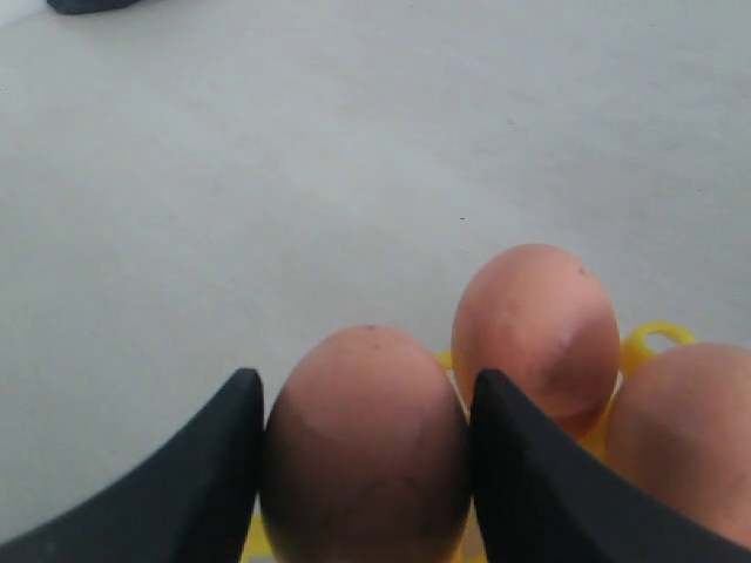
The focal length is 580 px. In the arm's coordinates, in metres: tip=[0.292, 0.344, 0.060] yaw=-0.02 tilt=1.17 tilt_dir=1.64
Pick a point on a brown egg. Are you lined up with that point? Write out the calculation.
Brown egg: pixel (364, 459)
Going straight down, the gripper lands at: (371, 410)
Gap right in the picture ≈ 0.001 m
Gap up in the picture ≈ -0.019 m
Picture right, in the arm's axes = (cos(yaw), sin(yaw)) = (cos(-0.02), sin(-0.02)) = (1.000, -0.020)
Picture up, in the arm's axes = (-sin(yaw), cos(yaw)) = (0.020, 1.000)
Move = gap right · picture right + gap up · picture up = 0.001 · (1.000, -0.020) + (-0.019) · (0.020, 1.000) = (0.001, -0.019) m
Target = tip + move = (0.292, 0.344) + (0.001, -0.019) = (0.293, 0.325) m
Length of the move = √(0.001² + (-0.019)²) = 0.019 m
Lined up (within 0.02 m)? 0.019 < 0.02, so yes
